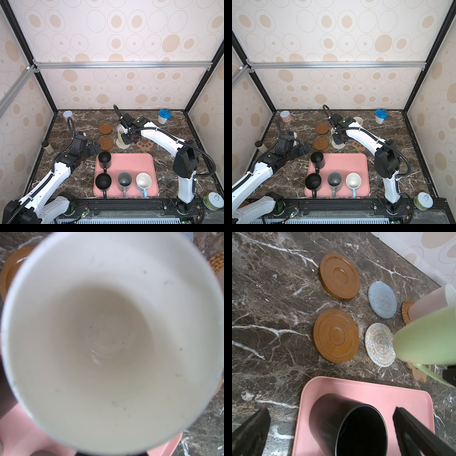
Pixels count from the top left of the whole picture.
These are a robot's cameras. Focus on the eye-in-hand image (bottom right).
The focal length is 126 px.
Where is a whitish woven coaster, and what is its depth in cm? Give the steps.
Position in the image: (379, 344)
Edges: (376, 323), (382, 367)
Apparent size = sqrt((382 - 376)^2 + (367 - 323)^2) = 44 px
Real size: about 10.5 cm
Depth = focal length * real size / apparent size = 126 * 10.5 / 44 = 30.1 cm
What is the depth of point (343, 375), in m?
0.265
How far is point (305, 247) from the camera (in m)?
0.279
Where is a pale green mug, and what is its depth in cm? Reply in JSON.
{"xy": [435, 340], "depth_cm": 17.9}
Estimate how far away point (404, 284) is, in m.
0.430
